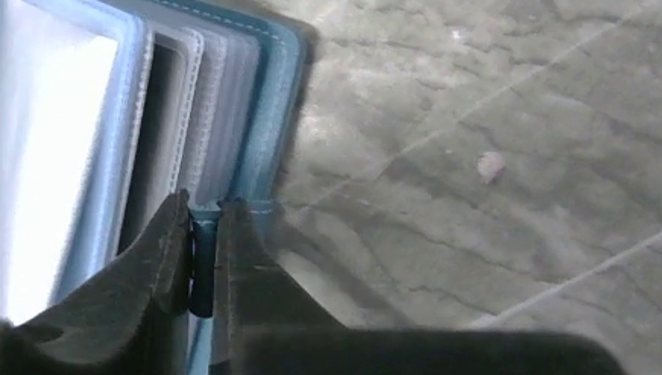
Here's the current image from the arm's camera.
In this picture, how far from the camera is the spot at [53, 105]? Use a full sentence.
As far as I can tell, the spot at [53, 105] is 148 millimetres from the camera.

Say the depth of the spot at [32, 283]. Use a full sentence.
The spot at [32, 283] is at a depth of 160 millimetres.

camera to the spot at [513, 185] distance pls
Use a full sentence.
In this image, the depth of the spot at [513, 185] is roughly 143 millimetres.

If I'm looking through this camera, how far away is the spot at [111, 246]? Use a full sentence.
In camera coordinates, the spot at [111, 246] has a depth of 150 millimetres.

How far into the scene is the spot at [289, 46], counting from the camera? Use a full sentence.
The spot at [289, 46] appears at a camera distance of 150 millimetres.

Give me the depth of the spot at [611, 175]. Use a full sentence.
From the lens, the spot at [611, 175] is about 137 millimetres away.

what is distance of the spot at [422, 84] to the camera
Use a full sentence.
From the lens, the spot at [422, 84] is about 144 millimetres away.

